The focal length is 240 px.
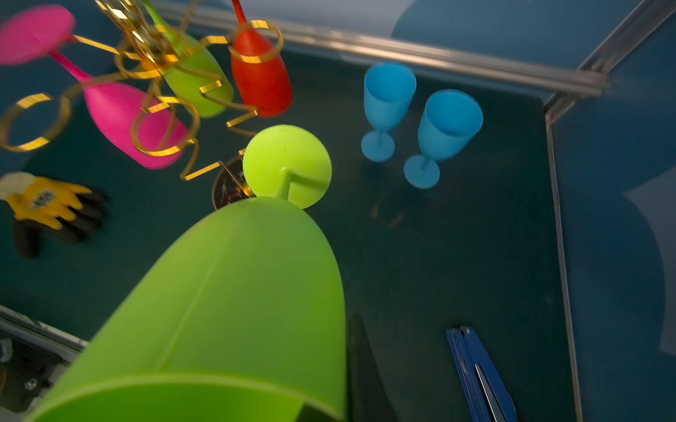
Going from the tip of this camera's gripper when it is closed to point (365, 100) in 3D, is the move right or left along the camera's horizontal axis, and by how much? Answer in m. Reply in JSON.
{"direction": "right", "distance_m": 0.042}

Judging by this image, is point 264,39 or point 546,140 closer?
point 264,39

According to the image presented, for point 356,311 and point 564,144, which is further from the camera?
point 564,144

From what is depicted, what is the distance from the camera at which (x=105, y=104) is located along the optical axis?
0.28 m

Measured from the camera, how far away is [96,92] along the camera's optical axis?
0.916ft

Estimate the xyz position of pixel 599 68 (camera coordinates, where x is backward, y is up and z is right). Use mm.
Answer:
(-477, 233, 520)

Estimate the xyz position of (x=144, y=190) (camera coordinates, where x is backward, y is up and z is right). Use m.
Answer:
(-0.503, 0.004, -0.416)

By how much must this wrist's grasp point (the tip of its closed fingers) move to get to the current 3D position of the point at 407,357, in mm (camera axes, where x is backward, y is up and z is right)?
(-278, -191, 106)

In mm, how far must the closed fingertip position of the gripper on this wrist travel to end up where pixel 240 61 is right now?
346

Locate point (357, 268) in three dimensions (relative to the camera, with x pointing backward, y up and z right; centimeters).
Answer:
(-42.8, -12.8, 3.0)

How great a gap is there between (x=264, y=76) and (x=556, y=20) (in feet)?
1.85

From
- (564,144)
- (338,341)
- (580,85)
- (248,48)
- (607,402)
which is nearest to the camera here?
(338,341)

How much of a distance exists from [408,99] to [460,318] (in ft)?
1.13

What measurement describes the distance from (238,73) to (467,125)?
35.1 cm

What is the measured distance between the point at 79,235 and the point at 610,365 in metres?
0.91

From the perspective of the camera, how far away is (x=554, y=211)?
0.46 meters

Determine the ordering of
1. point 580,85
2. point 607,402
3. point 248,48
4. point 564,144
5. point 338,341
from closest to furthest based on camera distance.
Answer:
1. point 338,341
2. point 248,48
3. point 607,402
4. point 580,85
5. point 564,144

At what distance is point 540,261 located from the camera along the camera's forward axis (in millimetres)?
424

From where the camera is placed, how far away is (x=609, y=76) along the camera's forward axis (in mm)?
458

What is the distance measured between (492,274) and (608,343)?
169 mm

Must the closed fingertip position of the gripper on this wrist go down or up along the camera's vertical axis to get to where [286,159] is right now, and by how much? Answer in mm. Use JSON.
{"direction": "up", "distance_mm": 72}

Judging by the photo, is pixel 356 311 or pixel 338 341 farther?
pixel 356 311

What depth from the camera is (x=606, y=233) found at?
15.85 inches

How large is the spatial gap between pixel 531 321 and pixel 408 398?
0.23 meters

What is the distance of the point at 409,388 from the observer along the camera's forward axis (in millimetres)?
357

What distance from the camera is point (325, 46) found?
22.73 inches

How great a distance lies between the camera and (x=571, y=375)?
35.9 centimetres
